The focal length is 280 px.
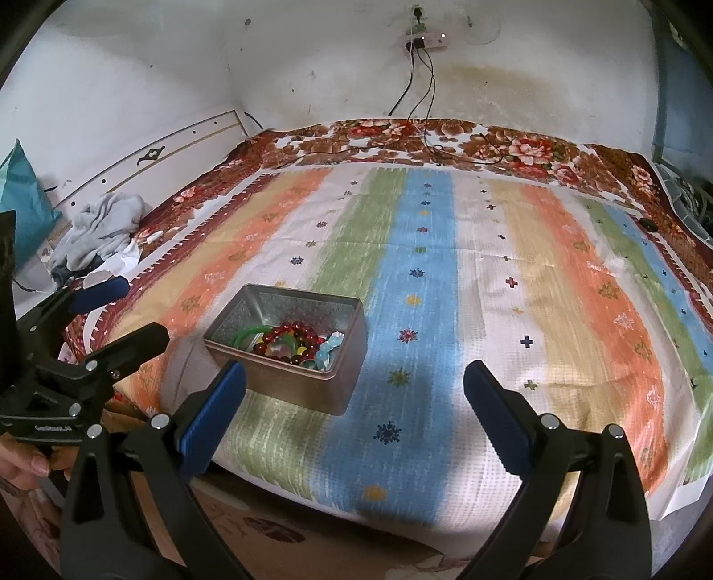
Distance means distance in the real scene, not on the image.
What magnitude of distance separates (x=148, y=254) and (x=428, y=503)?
70.6 centimetres

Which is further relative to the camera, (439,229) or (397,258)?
(439,229)

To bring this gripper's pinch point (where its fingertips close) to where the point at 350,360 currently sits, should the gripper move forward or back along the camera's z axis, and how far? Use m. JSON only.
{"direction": "forward", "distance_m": 0.106}

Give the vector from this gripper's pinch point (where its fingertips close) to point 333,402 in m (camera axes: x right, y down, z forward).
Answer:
(-0.021, 0.062, 0.094)

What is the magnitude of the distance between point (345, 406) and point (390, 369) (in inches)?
2.40

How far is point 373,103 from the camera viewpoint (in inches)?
39.71

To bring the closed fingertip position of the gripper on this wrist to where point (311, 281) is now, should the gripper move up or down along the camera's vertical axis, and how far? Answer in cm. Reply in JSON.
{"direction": "up", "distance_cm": 4.7}

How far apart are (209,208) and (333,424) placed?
2.326 feet

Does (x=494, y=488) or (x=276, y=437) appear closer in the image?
(x=494, y=488)

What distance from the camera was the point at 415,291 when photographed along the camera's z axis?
14.13 inches

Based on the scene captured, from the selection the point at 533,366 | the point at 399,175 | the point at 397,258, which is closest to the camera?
the point at 533,366

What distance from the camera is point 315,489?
0.666ft

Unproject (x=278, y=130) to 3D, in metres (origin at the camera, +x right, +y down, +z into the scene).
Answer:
(-0.405, -0.824, 1.208)

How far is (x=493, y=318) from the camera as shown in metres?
0.303

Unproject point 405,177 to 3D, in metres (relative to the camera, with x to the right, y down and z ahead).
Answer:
(0.129, -0.295, 0.678)

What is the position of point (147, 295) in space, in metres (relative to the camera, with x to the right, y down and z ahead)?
(-0.385, 0.012, 0.396)

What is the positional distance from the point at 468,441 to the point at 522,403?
0.525ft

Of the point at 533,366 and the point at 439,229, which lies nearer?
the point at 533,366

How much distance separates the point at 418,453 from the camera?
7.83 inches

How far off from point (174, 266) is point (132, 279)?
10.9 centimetres

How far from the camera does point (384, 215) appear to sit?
527 mm

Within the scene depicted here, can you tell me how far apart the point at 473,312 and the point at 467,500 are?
21.7cm

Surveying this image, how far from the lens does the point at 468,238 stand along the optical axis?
1.435 feet

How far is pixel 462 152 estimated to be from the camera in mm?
824

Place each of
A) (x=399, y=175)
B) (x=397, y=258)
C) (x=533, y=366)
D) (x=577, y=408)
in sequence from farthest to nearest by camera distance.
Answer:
1. (x=399, y=175)
2. (x=397, y=258)
3. (x=533, y=366)
4. (x=577, y=408)

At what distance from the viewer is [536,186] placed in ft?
2.041

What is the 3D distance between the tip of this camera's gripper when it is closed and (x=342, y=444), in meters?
0.132
